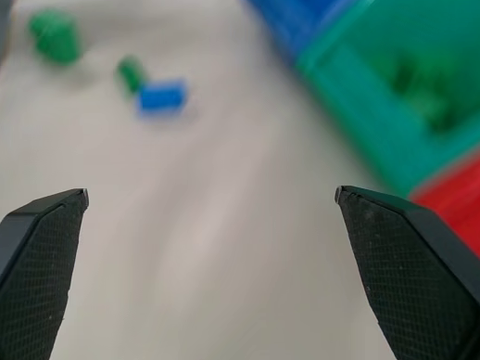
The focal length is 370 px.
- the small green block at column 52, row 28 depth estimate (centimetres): 26.1
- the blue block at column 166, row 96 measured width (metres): 0.018
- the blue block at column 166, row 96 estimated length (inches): 1.3
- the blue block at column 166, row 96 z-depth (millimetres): 242
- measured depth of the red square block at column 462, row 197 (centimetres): 15.5
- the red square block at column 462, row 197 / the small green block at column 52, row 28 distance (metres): 0.267
